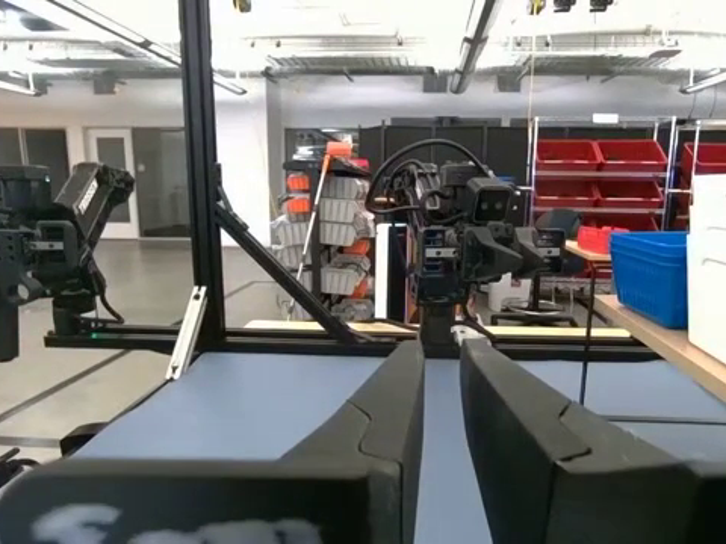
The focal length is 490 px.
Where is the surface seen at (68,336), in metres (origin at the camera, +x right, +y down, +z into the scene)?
(-0.462, 0.101, 0.798)

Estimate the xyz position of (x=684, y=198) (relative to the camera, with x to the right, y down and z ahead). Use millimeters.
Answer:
(2402, -549, 3521)

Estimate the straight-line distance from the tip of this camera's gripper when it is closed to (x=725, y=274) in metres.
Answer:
0.291

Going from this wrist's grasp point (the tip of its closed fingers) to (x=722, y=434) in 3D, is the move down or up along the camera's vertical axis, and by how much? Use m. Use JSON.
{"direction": "down", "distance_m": 0.158}

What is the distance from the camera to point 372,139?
3.719 metres

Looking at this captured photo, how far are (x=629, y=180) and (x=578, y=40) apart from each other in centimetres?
144.6

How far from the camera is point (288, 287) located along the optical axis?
76.0 cm

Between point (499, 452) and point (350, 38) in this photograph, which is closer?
point (499, 452)

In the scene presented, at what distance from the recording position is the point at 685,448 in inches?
19.07

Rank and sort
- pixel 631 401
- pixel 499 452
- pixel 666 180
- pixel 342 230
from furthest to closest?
1. pixel 666 180
2. pixel 342 230
3. pixel 631 401
4. pixel 499 452

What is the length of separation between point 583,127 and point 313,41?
2504mm

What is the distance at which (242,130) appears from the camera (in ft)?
15.616

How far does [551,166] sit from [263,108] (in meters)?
2.708

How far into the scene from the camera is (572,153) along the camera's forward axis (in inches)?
142.20

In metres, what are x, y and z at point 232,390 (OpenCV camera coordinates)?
(-0.166, 0.151, 0.636)

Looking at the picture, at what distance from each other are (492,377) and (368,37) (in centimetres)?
477.1

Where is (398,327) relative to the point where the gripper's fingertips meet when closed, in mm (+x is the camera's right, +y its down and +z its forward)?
(46, 77, 748)

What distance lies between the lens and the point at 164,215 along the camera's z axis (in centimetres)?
468.9

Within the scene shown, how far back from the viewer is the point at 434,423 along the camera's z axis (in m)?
0.540

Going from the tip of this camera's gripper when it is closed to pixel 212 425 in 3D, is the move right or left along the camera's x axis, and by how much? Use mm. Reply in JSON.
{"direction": "left", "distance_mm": 180}

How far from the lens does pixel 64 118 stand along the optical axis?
4.668m

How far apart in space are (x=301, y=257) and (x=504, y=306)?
1538 mm

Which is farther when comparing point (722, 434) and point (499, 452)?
point (722, 434)

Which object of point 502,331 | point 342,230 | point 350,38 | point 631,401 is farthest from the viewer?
point 350,38

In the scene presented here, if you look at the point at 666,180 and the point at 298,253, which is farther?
the point at 666,180

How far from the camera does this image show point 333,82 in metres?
4.724

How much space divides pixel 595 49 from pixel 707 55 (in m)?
0.952
